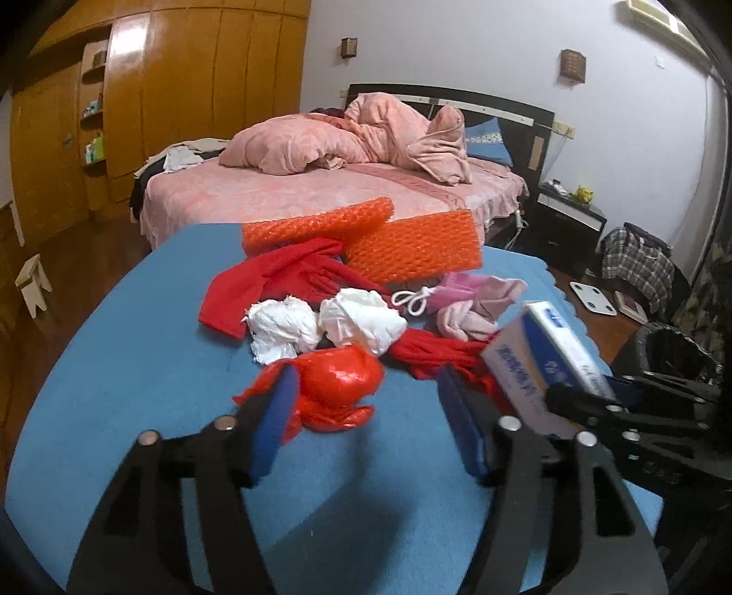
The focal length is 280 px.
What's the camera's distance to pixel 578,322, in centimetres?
29 cm

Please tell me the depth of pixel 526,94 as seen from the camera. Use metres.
1.41 m

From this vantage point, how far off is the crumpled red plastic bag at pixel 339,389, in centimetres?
15 cm

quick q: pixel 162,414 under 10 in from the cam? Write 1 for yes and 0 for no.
1

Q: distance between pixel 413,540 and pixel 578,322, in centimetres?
32 cm

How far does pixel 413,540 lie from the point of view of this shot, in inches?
4 in

